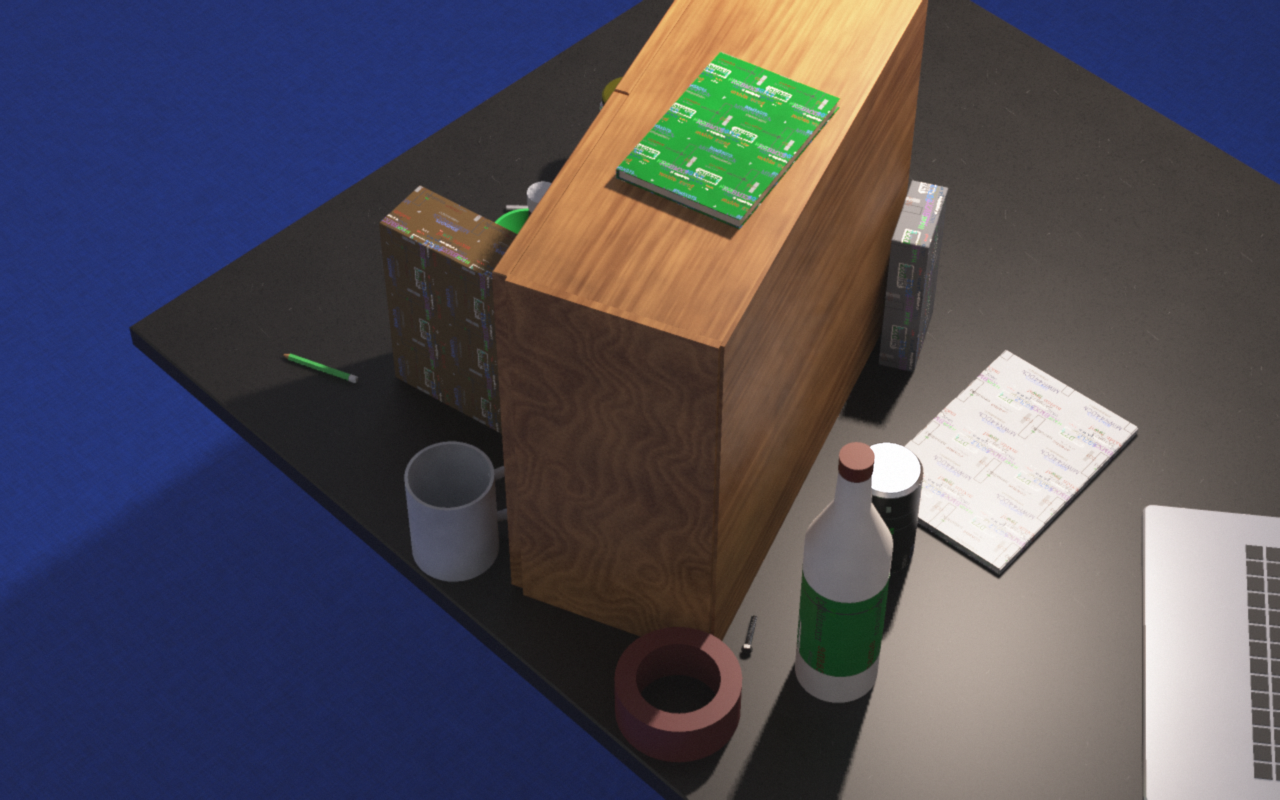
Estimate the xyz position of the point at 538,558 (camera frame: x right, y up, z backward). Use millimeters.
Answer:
(-93, -146, -2313)

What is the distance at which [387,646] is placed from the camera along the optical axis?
3.463m

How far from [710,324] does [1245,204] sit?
930mm

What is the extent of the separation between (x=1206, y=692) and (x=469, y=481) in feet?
2.324

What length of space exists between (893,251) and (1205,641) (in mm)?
474

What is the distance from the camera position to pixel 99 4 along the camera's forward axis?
4377 mm

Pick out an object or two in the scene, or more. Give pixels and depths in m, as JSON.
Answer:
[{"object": "box", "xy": [912, 275], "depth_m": 2.454}, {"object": "bottle", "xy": [844, 586], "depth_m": 2.156}]

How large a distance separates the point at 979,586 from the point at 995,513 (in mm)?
84

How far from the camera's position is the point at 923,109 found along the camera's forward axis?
9.245ft

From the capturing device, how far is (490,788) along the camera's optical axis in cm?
331.0

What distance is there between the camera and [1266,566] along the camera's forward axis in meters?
2.373

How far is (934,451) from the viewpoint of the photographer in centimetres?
247.2

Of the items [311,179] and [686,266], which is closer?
[686,266]

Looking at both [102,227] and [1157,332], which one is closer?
[1157,332]

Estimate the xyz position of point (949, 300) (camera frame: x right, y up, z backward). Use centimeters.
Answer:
(32.2, 10.4, -262.1)

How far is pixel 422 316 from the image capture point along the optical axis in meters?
2.446

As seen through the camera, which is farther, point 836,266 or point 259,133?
point 259,133

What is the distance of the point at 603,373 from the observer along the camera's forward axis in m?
2.083
